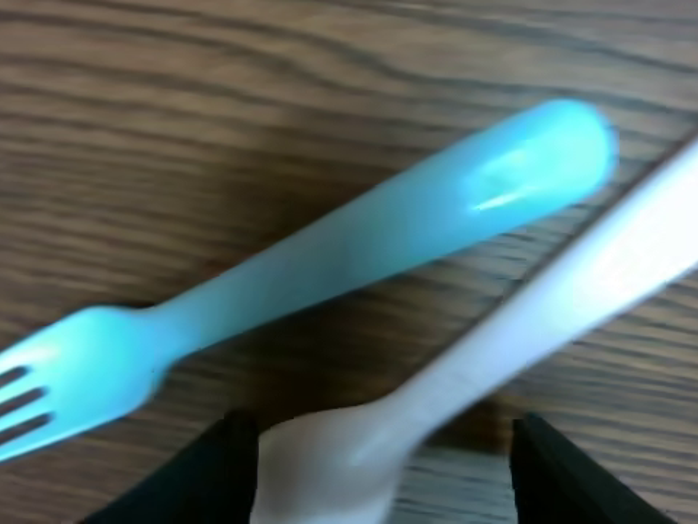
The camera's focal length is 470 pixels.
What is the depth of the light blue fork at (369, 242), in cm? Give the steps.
Physical size ~ 13.5 cm
Edge pixels: (44, 388), (611, 134)
Size in the image = sqrt((611 - 44)**2 + (388 - 134)**2) = 621 px
Distance = focal length * physical size / size in the image = 470 * 13.5 / 621 = 10.2 cm
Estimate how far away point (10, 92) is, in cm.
10.7
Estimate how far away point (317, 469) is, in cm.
10.4
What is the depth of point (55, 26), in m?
0.105
